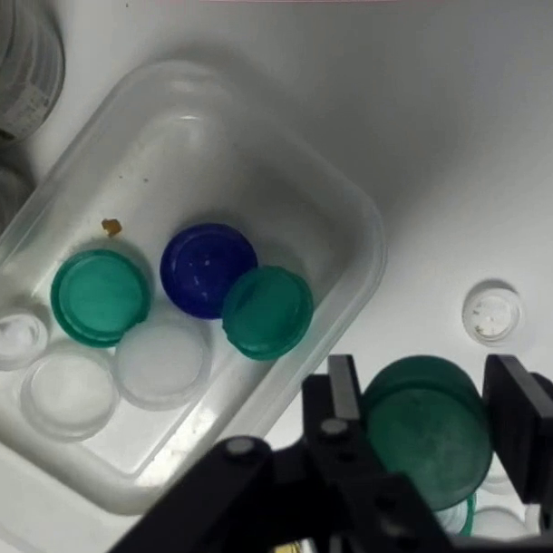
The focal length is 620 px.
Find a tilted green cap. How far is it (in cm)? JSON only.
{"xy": [270, 312], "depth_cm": 26.1}
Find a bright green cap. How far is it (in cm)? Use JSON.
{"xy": [100, 297], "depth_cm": 25.8}
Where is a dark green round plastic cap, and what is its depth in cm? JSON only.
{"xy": [428, 445], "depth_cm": 15.5}
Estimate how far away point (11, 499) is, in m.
0.274
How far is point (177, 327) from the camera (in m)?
0.269
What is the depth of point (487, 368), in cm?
17.2
